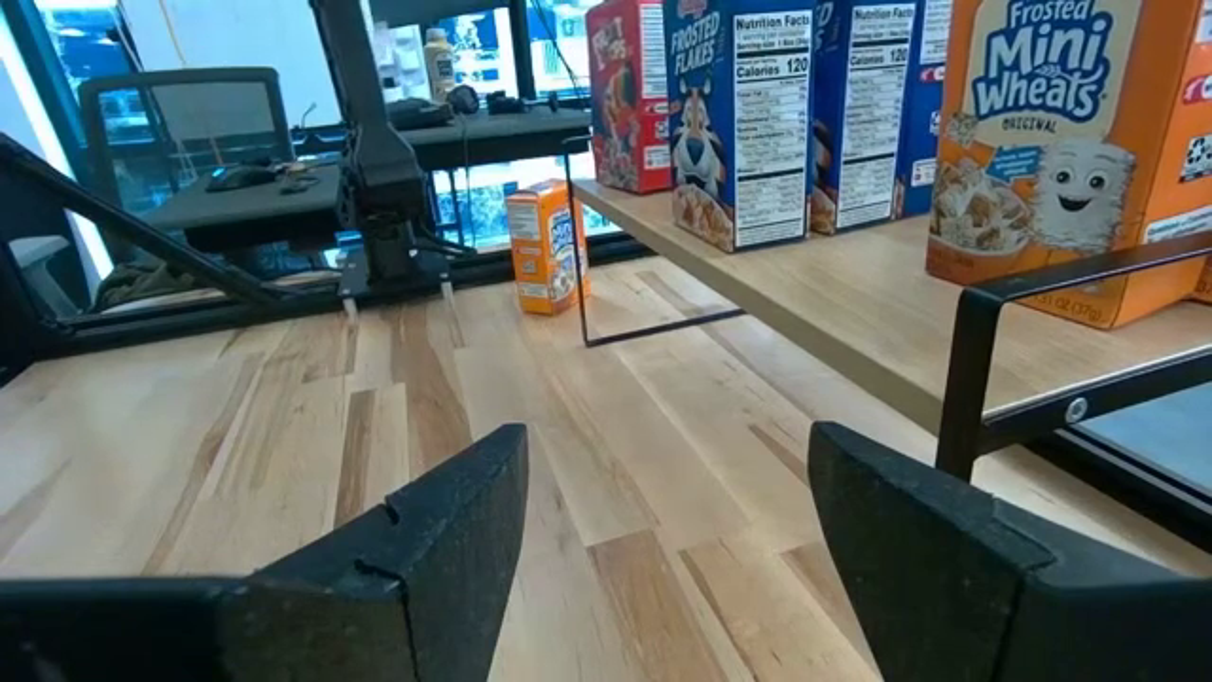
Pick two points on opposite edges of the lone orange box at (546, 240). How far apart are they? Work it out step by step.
True size ≈ 13.4 cm
Endpoints: (540, 182), (554, 316)
Size in the image = √((554 − 540)² + (316 − 182)²) = 135 px
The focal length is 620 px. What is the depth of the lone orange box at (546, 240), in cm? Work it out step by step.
Depth = focal length × true size ÷ size in the image = 620 × 13.4 ÷ 135 = 61.5 cm
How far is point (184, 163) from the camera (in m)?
1.622
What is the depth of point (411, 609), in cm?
6.1
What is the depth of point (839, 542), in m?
0.093
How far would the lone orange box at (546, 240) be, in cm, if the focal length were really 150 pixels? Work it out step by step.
Depth = focal length × true size ÷ size in the image = 150 × 13.4 ÷ 135 = 14.9 cm
